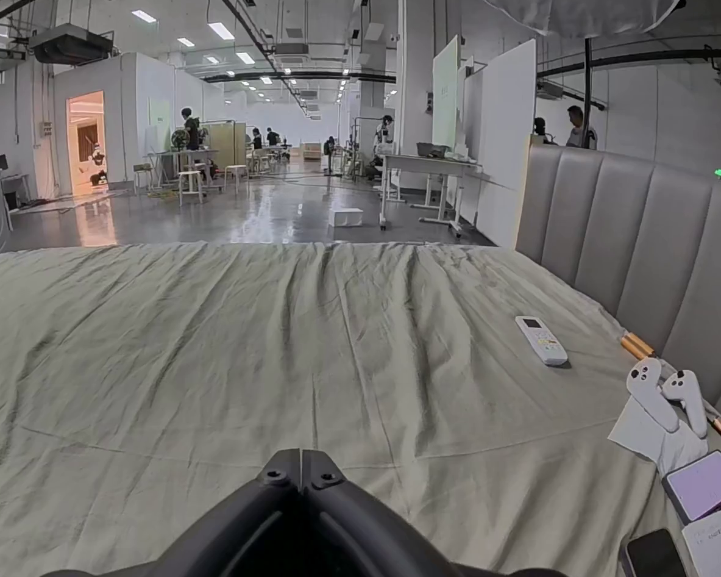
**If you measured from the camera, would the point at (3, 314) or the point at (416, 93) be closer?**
the point at (3, 314)

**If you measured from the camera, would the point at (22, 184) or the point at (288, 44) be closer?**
the point at (22, 184)

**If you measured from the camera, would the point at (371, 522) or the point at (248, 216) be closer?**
the point at (371, 522)

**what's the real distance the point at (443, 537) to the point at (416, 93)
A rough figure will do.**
approximately 6.1 m

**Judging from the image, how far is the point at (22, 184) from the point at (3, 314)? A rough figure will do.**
approximately 7.5 m

